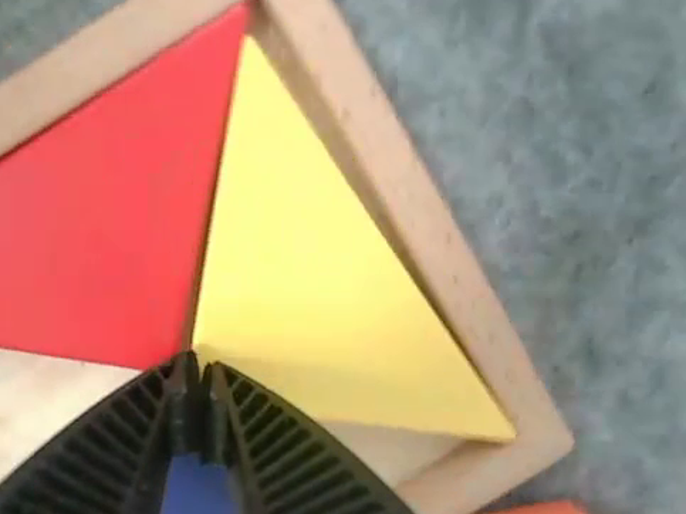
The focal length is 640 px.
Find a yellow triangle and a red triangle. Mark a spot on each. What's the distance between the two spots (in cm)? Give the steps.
Yellow triangle: at (317, 291), depth ≈ 12.6 cm
Red triangle: at (56, 239), depth ≈ 11.7 cm
Difference in the image plane ≈ 5.0 cm
Depth difference = 12.6 − 11.7 = 0.9 cm
Total distance = √(difference in the image plane² + depth difference²) = √(5.0² + 0.9²) = 5.1 cm
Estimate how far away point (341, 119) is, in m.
0.118
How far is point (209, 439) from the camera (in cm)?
11.4
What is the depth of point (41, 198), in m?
0.115
